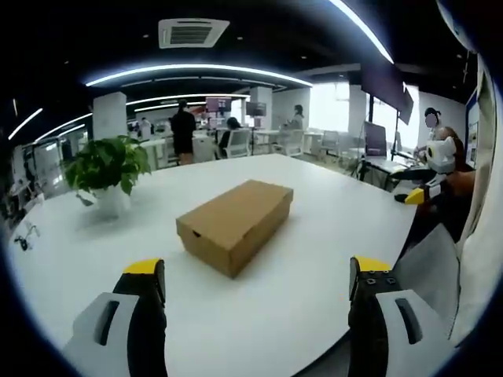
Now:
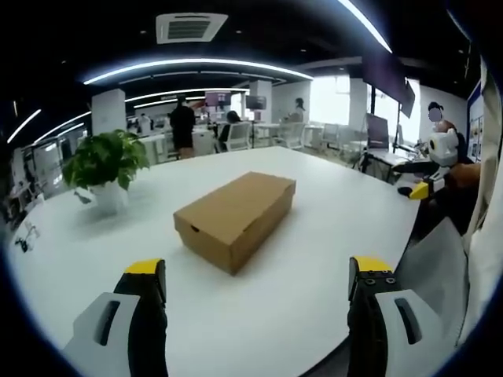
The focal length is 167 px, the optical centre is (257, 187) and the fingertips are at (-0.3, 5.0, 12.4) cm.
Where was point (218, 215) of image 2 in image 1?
[219, 221]
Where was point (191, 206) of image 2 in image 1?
[193, 212]
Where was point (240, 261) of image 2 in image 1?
[239, 266]
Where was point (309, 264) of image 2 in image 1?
[306, 268]
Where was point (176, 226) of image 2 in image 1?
[178, 231]
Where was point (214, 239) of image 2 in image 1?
[214, 244]
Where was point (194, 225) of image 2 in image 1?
[196, 231]
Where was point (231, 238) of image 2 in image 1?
[231, 243]
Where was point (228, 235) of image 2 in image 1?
[228, 240]
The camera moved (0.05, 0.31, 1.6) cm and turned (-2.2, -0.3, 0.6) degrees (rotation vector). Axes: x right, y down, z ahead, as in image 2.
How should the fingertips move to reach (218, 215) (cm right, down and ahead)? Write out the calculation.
Same point in image 1: (219, 221)
Lens distortion: small
Corrected for the turn = (219, 221) rotated by (2.2, 0.3, -0.6) degrees = (221, 215)
Parallax in x = 221 - 218 = 3 px, too small to triangulate
Depth by eye: about 31.1 cm
Right of the camera: about -7.5 cm
Down from the camera: about 5.5 cm
Offset = (right, down, depth) - fingertips = (-7.5, 5.5, 31.1) - (-0.3, 5.0, 12.4) = (-7.2, 0.5, 18.7) cm
Between the fingers? no
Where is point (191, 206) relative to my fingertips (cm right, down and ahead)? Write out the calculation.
Same point in image 1: (193, 212)
Lens distortion: small
Corrected for the turn = (193, 212) rotated by (2.2, 0.3, -0.6) degrees = (195, 206)
Parallax in x = 195 - 191 = 4 px, too small to triangulate
Depth by eye: about 33.8 cm
Right of the camera: about -14.3 cm
Down from the camera: about 4.1 cm
Offset = (right, down, depth) - fingertips = (-14.3, 4.1, 33.8) - (-0.3, 5.0, 12.4) = (-14.0, -0.9, 21.4) cm
Between the fingers? no
